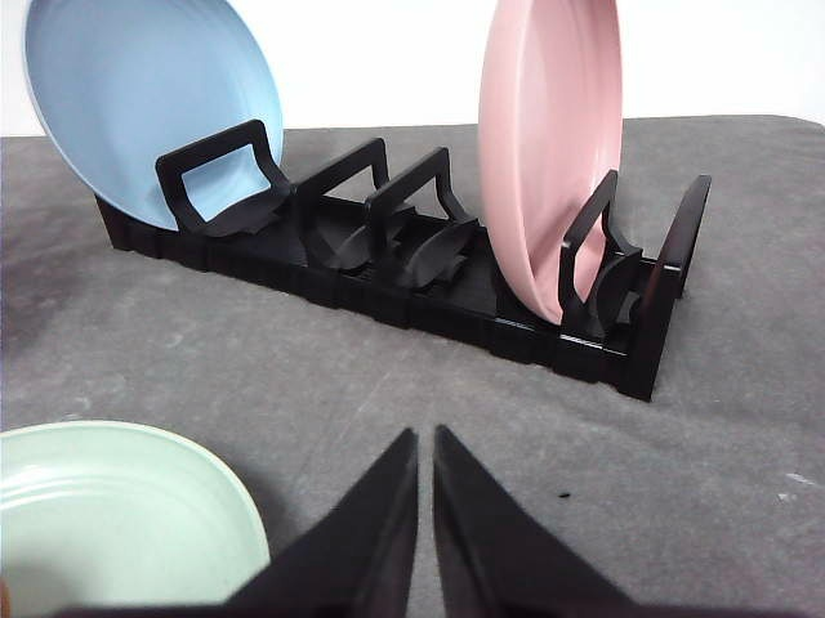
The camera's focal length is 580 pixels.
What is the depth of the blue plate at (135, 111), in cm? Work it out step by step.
True span: about 18.9 cm
Opposite edges: (36, 115), (281, 115)
Apparent span = 281 - 36 = 245 px
Depth = focal length * true span / apparent span = 580 * 18.9 / 245 = 44.7 cm
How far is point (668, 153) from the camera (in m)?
0.589
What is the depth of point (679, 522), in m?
0.239
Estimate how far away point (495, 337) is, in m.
0.324
